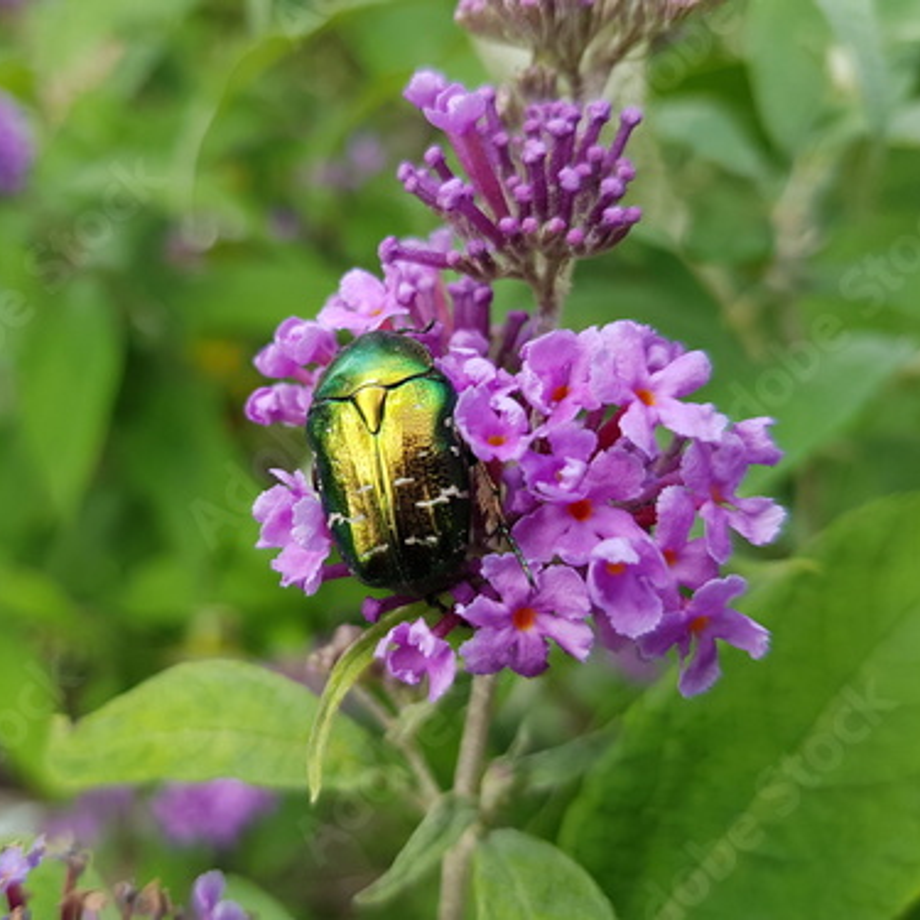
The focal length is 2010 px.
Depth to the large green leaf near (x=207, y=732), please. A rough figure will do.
6in or so.

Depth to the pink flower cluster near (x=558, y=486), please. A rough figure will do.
5in or so.

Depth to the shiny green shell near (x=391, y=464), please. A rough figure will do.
5in or so.

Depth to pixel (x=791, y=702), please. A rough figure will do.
6in or so.

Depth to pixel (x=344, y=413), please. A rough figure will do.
5in or so.

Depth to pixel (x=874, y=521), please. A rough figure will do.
6in or so.

